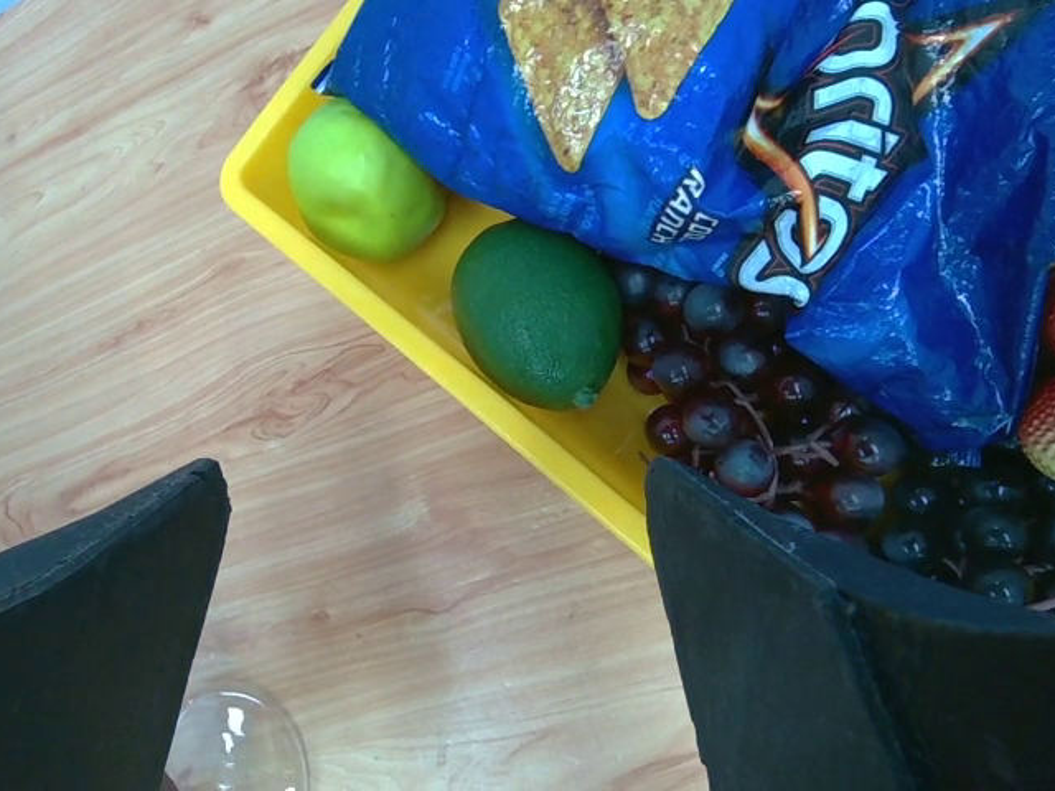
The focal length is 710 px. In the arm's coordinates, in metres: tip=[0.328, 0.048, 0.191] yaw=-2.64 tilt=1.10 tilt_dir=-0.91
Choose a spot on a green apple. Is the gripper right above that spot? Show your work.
Green apple: at (363, 180)
Spot straight below the gripper: (549, 506)
Error right in the image: about -0.059 m
Error up in the image: about 0.131 m
Image right, in the arm's axes = (cos(yaw), sin(yaw)) = (cos(-2.64), sin(-2.64)) = (-0.877, -0.481)
Image up, in the arm's axes = (-sin(yaw), cos(yaw)) = (0.481, -0.877)
Move = error right * image right + error up * image up = -0.059 * (-0.877, -0.481) + 0.131 * (0.481, -0.877) = (0.115, -0.087) m
New position = tip + move = (0.328, 0.048) + (0.115, -0.087) = (0.443, -0.039) m
Length of the move = sqrt(0.115^2 + (-0.087)^2) = 0.144 m
Lined up (within 0.02 m)? 0.144 >= 0.02, so no
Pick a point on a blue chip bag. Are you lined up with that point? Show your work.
Blue chip bag: at (767, 149)
Spot straight below the gripper: (549, 506)
Error right in the image: about 0.087 m
Error up in the image: about 0.103 m
Image right, in the arm's axes = (cos(yaw), sin(yaw)) = (cos(-2.64), sin(-2.64)) = (-0.877, -0.481)
Image up, in the arm's axes = (-sin(yaw), cos(yaw)) = (0.481, -0.877)
Move = error right * image right + error up * image up = 0.087 * (-0.877, -0.481) + 0.103 * (0.481, -0.877) = (-0.027, -0.132) m
New position = tip + move = (0.328, 0.048) + (-0.027, -0.132) = (0.301, -0.084) m
Length of the move = sqrt((-0.027)^2 + (-0.132)^2) = 0.135 m
Lined up (within 0.02 m)? 0.135 >= 0.02, so no
